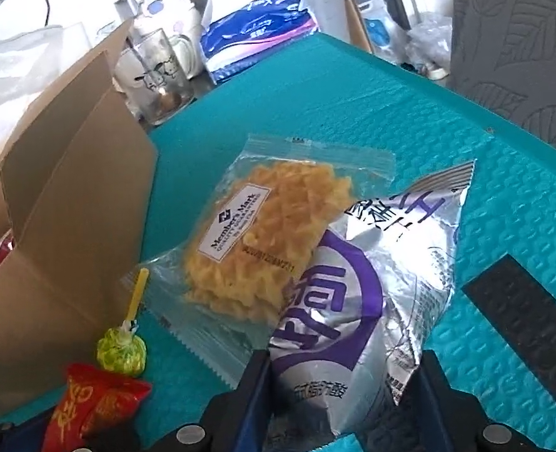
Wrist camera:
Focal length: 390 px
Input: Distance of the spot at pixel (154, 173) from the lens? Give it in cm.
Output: Maybe 34.0cm.
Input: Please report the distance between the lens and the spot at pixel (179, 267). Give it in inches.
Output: It's about 7.7in away.
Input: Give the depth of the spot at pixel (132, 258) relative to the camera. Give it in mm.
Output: About 245mm.
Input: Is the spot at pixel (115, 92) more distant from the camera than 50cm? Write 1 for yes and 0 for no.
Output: 0
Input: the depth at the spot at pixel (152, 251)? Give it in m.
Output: Roughly 0.253m.
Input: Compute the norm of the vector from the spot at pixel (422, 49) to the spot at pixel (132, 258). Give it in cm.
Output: The distance is about 179.2cm.
